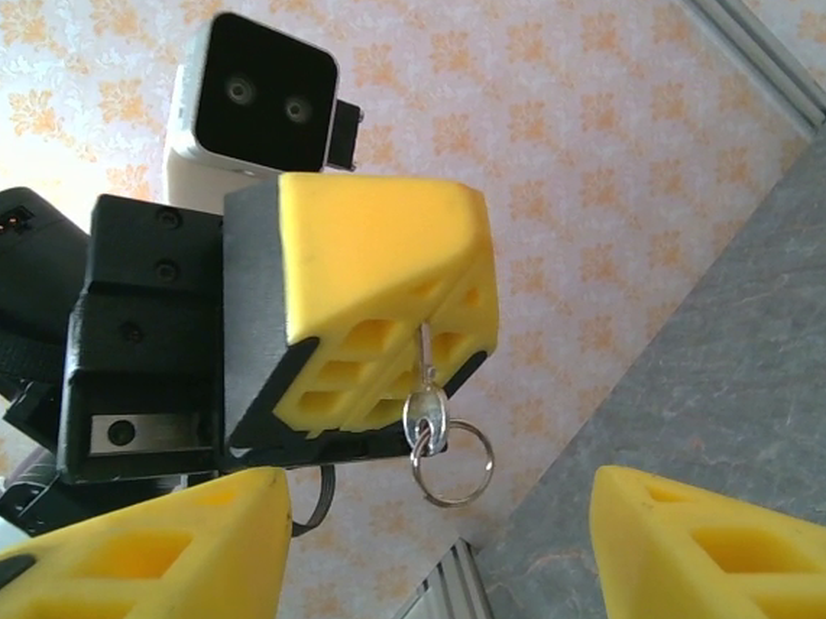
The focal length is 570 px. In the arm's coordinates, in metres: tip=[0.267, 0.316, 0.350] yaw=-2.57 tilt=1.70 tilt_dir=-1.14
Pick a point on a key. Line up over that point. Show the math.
Key: at (424, 386)
Where the gripper would land: below the image
Error right in the image ≈ -0.001 m
Error up in the image ≈ 0.032 m
Image right, in the arm's axes = (cos(yaw), sin(yaw)) = (cos(-2.57), sin(-2.57)) = (-0.841, -0.541)
Image up, in the arm's axes = (-sin(yaw), cos(yaw)) = (0.541, -0.841)
Move = error right · image right + error up · image up = -0.001 · (-0.841, -0.541) + 0.032 · (0.541, -0.841) = (0.018, -0.026) m
Target = tip + move = (0.267, 0.316) + (0.018, -0.026) = (0.285, 0.290) m
Distance to move = √(0.018² + (-0.026)²) = 0.032 m
Lined up before the move (within 0.02 m)? 0.032 ≥ 0.02, so no
